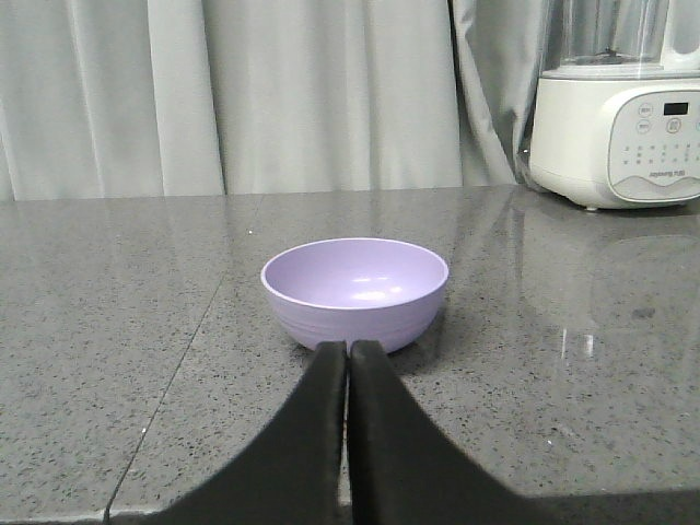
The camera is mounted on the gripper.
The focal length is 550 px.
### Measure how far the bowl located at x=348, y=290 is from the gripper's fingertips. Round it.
The gap is 0.32 metres.

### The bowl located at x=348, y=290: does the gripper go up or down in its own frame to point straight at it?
Go down.

